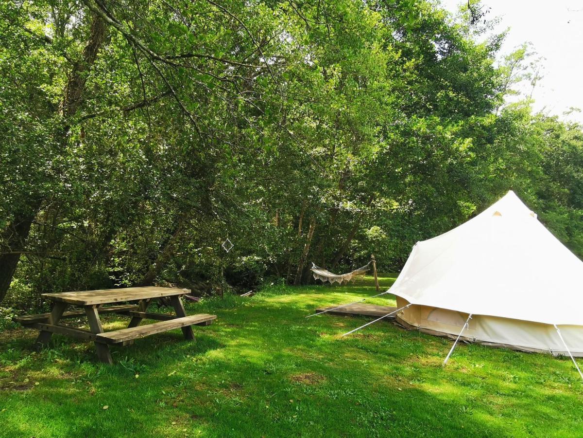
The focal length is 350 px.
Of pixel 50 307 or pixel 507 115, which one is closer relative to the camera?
pixel 50 307

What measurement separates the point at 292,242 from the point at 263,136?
35.7 feet

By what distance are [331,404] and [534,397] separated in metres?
2.56

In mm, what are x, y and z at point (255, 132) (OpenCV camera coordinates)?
(-634, -1519, 6168)

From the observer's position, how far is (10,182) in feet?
15.1

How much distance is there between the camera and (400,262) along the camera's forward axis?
87.6 feet

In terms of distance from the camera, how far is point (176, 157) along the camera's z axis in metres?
6.83

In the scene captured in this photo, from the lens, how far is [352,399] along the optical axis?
380 cm

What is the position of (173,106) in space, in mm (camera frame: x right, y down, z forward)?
(-1939, -1836, 5773)

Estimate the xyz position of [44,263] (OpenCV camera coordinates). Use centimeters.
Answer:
(-478, 86, 682)

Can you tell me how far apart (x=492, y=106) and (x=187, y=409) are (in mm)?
17570

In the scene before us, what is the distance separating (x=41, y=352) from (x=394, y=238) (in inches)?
463

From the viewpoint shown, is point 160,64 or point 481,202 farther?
point 481,202

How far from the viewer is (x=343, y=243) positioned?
17.5 m

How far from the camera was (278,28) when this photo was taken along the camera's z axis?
29.8 ft

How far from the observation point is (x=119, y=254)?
795 centimetres

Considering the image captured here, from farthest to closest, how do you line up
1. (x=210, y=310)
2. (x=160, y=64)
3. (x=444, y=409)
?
(x=210, y=310)
(x=160, y=64)
(x=444, y=409)

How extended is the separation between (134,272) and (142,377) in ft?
16.2

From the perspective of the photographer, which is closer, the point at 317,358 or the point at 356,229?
the point at 317,358

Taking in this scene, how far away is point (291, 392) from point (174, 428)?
1333mm

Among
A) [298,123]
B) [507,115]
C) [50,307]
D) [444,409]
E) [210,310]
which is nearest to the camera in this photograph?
[444,409]

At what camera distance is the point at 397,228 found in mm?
13594

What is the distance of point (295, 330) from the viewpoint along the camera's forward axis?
6.79 metres
